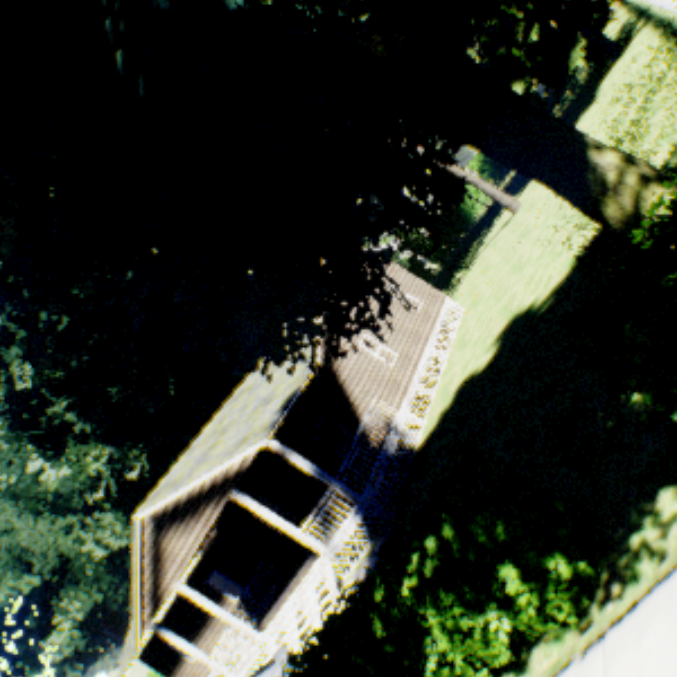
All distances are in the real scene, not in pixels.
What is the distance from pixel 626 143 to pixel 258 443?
46.7ft

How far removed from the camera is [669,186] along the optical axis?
271 inches

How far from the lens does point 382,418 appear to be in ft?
83.7

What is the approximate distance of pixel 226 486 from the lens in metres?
23.3

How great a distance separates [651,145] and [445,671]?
46.3 ft

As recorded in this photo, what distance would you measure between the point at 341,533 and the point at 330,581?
1587 millimetres

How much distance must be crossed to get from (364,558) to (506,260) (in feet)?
47.3

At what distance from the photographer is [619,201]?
7683 millimetres

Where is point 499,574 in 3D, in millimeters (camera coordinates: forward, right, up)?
(8316, 1840, -2586)

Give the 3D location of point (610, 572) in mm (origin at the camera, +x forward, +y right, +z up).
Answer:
(8435, 3154, -2630)

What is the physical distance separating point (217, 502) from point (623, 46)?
30160 mm

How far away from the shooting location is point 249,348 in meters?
10.1

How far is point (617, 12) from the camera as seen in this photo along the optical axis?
5165 centimetres

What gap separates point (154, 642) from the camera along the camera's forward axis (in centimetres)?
3622

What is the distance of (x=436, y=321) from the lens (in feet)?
105

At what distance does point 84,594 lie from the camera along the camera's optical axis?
7856 centimetres

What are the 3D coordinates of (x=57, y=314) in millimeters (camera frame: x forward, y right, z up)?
(44052, -16460, 1709)

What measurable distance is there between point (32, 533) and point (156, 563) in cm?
5871
